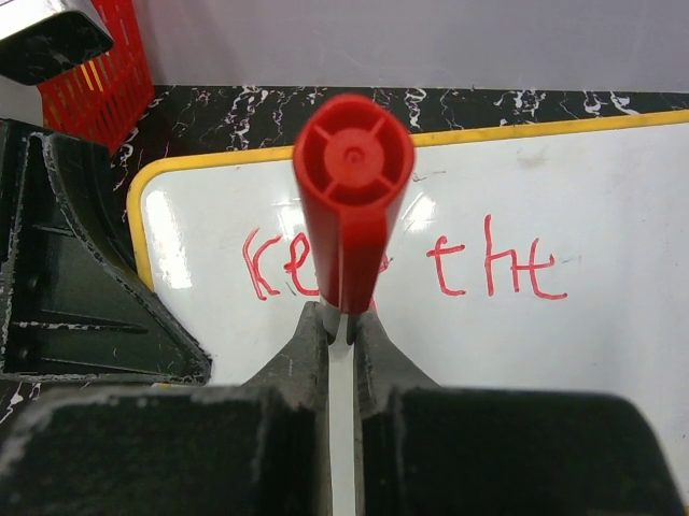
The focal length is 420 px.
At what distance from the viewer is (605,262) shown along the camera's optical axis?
20.1 cm

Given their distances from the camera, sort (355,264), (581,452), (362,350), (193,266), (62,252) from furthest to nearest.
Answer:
(193,266) → (62,252) → (362,350) → (355,264) → (581,452)

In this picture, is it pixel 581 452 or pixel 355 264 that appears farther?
pixel 355 264

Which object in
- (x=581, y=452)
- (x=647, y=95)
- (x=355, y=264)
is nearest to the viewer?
(x=581, y=452)

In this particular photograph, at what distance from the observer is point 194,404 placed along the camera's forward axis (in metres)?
0.034

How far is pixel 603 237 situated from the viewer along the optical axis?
19.9 cm

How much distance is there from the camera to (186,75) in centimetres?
56.0

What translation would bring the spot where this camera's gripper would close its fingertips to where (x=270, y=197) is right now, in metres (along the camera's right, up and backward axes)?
(-0.033, 0.049, -0.039)

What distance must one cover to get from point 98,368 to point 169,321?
0.035 meters

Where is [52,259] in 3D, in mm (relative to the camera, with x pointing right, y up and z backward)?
(-119, 1, -167)

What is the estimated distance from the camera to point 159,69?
55.4 centimetres

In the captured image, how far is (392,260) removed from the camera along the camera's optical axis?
0.195 metres

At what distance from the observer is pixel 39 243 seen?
16.4cm

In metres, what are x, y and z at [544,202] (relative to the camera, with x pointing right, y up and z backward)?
(0.091, 0.028, -0.195)

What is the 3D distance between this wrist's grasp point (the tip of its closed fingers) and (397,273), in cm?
5.5

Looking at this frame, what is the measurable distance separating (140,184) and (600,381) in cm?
23.7

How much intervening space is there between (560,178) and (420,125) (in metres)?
0.329

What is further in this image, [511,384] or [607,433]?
[511,384]

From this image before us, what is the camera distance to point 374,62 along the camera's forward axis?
53.2 centimetres

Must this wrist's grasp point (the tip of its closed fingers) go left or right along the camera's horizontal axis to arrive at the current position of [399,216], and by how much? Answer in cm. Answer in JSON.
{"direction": "right", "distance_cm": 2.5}

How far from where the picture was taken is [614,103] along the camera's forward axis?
52.0cm

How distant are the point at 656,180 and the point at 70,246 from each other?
10.25 inches

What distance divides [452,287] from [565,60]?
46.4 cm

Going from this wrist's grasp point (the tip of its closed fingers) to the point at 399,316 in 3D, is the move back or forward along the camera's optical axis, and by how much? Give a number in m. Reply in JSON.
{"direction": "forward", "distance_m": 0.050}

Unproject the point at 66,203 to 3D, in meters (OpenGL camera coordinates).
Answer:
(-0.108, 0.023, -0.159)

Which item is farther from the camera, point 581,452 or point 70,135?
point 70,135

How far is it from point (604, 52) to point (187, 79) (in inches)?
20.82
